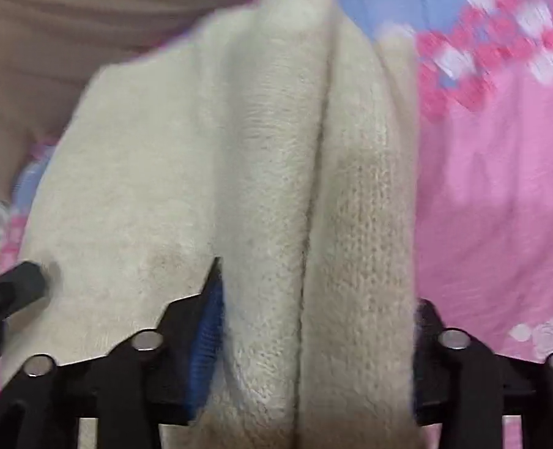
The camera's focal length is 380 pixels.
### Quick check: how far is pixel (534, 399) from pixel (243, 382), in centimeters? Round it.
7

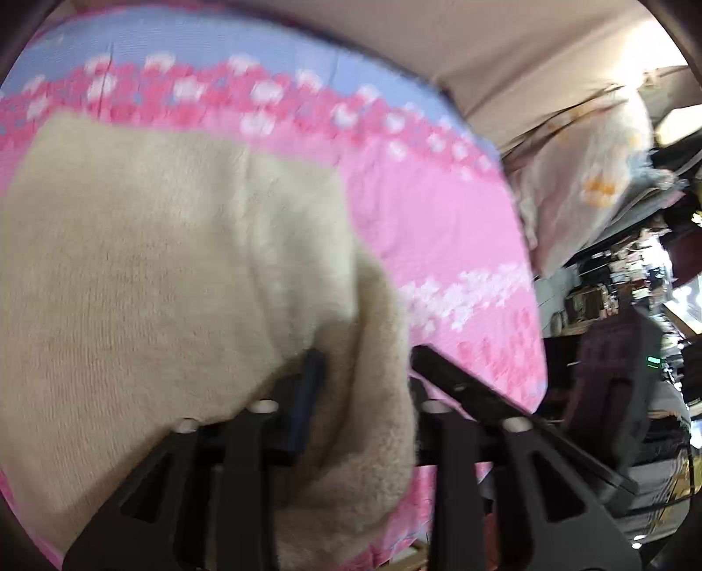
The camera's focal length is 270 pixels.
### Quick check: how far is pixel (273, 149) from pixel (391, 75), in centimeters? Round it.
33

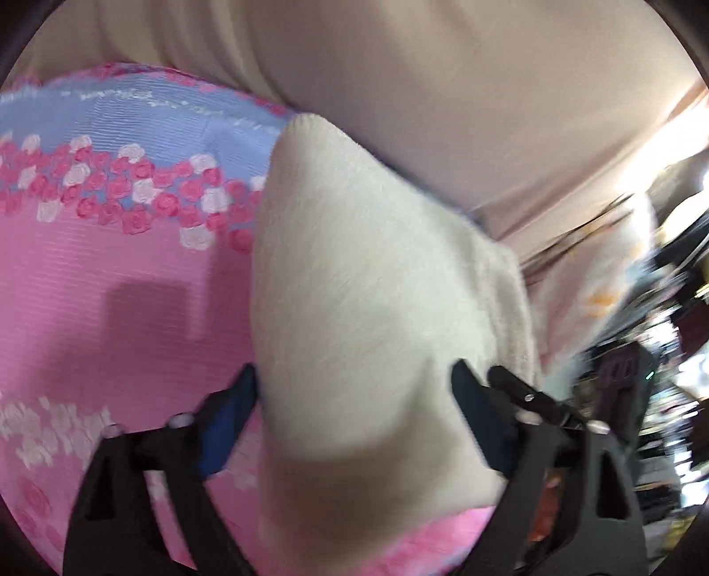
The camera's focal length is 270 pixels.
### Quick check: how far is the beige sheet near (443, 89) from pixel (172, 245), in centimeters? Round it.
41

